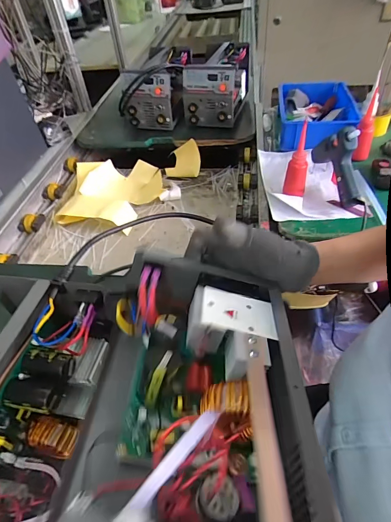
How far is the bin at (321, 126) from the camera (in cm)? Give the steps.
Endpoints: (278, 115), (361, 115)
Real size: about 23.9 cm
Size in the image = 361 - 278 = 83 px
Focal length: about 330 px
Distance = focal length * real size / size in the image = 330 * 23.9 / 83 = 95.0 cm
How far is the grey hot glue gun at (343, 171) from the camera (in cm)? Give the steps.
Endpoints: (345, 127), (345, 209)
Real size: about 17.7 cm
Size in the image = 209 - 127 = 82 px
Distance = focal length * real size / size in the image = 330 * 17.7 / 82 = 71.2 cm
